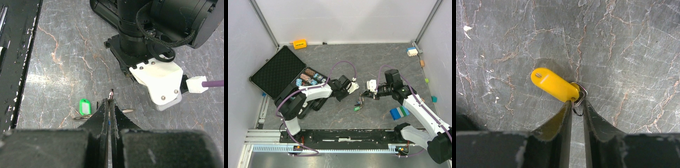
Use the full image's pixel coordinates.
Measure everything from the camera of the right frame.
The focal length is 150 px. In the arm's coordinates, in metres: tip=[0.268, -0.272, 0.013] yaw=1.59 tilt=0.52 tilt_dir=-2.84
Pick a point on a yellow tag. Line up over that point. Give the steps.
Yellow tag: at (554, 84)
Where the gripper would land: (577, 103)
Error right in the image ~ -0.020 m
Error up in the image ~ 0.022 m
Image right, in the arm's axes = (cos(yaw), sin(yaw)) = (cos(1.59), sin(1.59)) = (-0.019, 1.000)
Image up, in the arm's axes = (-sin(yaw), cos(yaw)) = (-1.000, -0.019)
Move = error right * image right + error up * image up = -0.020 * (-0.019, 1.000) + 0.022 * (-1.000, -0.019) = (-0.022, -0.020) m
New position = tip + move = (0.268, -0.272) + (-0.022, -0.020) = (0.246, -0.292) m
Length of the move = sqrt((-0.022)**2 + (-0.020)**2) = 0.030 m
Lined up before the move (within 0.02 m)? 0.030 >= 0.02, so no
